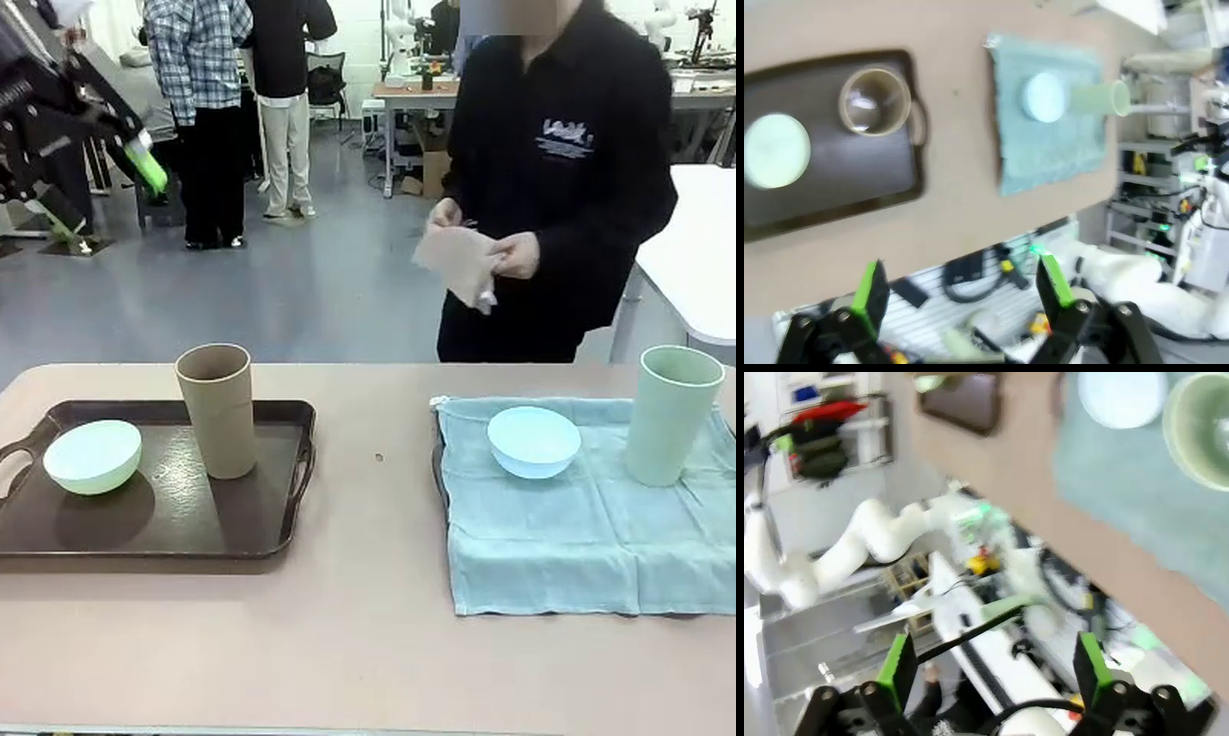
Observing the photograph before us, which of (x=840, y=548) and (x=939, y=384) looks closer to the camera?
(x=939, y=384)

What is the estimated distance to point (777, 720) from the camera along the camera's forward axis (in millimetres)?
2224

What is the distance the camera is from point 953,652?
154.1 centimetres

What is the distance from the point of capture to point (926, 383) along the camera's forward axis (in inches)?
26.12

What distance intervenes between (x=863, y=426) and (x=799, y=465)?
104.2cm

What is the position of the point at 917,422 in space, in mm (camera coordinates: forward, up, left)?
(907, 445, 232)

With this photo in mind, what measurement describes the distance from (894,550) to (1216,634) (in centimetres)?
80.7

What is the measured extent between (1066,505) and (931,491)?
9.075 ft

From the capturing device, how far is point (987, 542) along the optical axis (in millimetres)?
1052

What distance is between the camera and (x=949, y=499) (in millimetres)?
994

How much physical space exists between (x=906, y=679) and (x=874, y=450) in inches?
176.89

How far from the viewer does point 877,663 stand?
9.753 feet

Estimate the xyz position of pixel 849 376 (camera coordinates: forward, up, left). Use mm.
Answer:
(3221, 2446, 1872)

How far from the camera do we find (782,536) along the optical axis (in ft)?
12.17

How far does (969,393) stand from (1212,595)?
0.63 metres

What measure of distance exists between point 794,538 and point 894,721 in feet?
15.67

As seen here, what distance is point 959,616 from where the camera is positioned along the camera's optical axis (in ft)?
4.14

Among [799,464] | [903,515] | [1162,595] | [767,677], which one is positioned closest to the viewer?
[1162,595]

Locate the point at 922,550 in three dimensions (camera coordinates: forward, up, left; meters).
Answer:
(3.928, 0.052, 0.867)

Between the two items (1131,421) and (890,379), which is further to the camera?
(890,379)

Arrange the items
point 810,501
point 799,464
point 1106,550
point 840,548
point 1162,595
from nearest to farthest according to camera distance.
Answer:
1. point 1162,595
2. point 1106,550
3. point 840,548
4. point 799,464
5. point 810,501

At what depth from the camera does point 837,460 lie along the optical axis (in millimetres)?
3486
